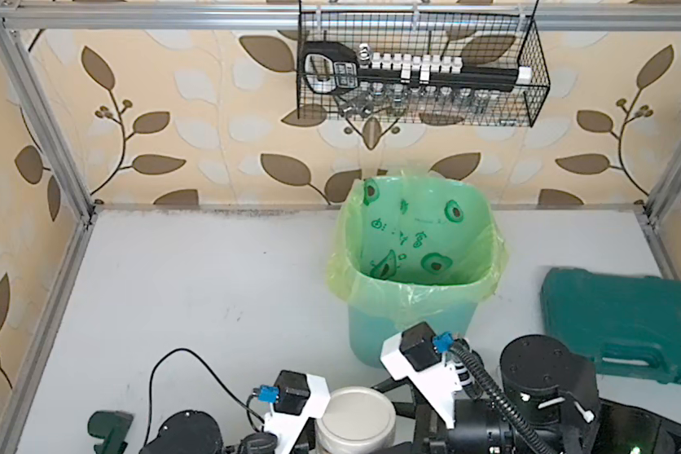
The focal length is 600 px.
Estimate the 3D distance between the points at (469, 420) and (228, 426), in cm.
23.0
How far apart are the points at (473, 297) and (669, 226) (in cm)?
70.0
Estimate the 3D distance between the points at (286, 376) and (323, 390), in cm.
3.7
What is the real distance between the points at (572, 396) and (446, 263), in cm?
56.0
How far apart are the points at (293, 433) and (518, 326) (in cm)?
61.4
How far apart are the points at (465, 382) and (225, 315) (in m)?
0.609
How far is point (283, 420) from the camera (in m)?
0.551
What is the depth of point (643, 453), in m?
0.479
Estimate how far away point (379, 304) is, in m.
0.795
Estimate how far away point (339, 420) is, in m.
0.583
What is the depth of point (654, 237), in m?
1.223
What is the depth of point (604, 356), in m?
0.965
